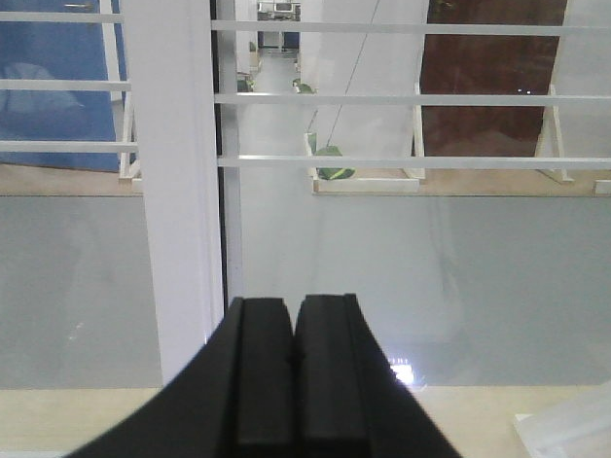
Operator: Estimate the true distance between the point at x=233, y=407 and the point at x=35, y=99. Give it in centimetres.
Robot: 55 centimetres
Operator: How far is the point at x=294, y=333 from where the picture was taken in centimetres?
Robot: 10 centimetres
Operator: how much further back is the point at x=224, y=296 compared to the point at x=233, y=407
Give it in centimetres.
Robot: 49 centimetres
Operator: distance camera the point at x=311, y=111
Give it in centimetres.
Robot: 48 centimetres
Operator: What is the distance between the camera and the point at x=35, y=99 in centimetres?
Robot: 52 centimetres
Operator: Which of the two, the point at x=309, y=370 or the point at x=418, y=119, is further from the camera?
Robot: the point at x=418, y=119
